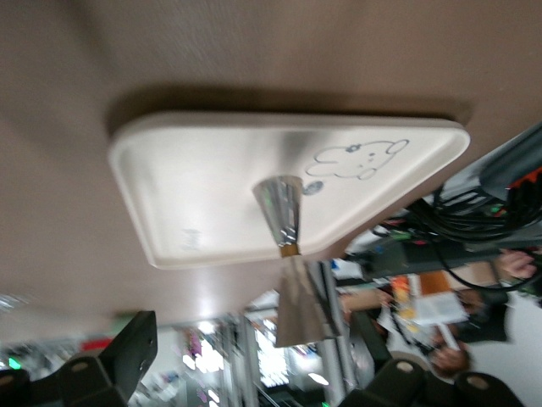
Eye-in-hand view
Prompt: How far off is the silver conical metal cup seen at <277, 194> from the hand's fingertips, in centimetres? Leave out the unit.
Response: 11.0

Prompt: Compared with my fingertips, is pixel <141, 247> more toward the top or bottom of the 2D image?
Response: top

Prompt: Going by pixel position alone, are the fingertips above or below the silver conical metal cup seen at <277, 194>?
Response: below

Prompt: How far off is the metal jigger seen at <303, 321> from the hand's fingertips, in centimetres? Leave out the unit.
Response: 5.0

